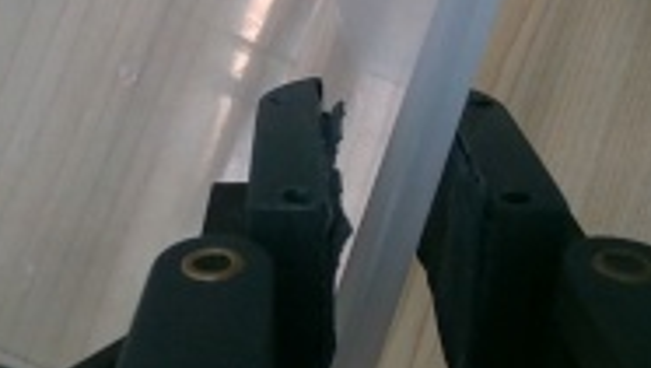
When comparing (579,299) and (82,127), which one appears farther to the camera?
(82,127)

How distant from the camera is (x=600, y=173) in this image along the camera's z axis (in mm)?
176

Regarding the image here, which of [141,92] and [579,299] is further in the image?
[141,92]

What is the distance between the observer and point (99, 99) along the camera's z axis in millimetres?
192

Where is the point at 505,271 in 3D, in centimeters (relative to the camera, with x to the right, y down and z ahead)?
(1.8, 0.9, 7.9)

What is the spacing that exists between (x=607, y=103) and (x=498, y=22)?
31 millimetres

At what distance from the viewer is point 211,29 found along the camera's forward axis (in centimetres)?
18.9

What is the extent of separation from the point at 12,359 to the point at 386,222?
14.3cm

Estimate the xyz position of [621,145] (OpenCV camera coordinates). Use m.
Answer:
(0.067, -0.009, 0.176)

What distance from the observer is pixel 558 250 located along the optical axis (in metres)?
0.079

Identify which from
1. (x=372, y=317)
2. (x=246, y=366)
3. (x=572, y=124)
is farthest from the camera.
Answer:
(x=572, y=124)

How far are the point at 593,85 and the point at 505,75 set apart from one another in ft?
0.065

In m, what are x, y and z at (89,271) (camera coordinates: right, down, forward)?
(-0.059, 0.022, 0.191)

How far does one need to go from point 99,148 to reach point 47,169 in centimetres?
1.5

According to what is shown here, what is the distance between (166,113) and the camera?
0.190m

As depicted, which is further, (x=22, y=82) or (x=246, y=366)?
(x=22, y=82)

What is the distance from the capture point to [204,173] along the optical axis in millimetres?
189

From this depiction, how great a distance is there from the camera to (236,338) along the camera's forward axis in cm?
6.5

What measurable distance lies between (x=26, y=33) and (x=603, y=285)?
6.66 inches

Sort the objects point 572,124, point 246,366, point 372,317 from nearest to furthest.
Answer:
point 246,366 → point 372,317 → point 572,124

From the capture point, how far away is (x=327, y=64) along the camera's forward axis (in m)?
0.187

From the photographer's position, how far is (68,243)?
192mm
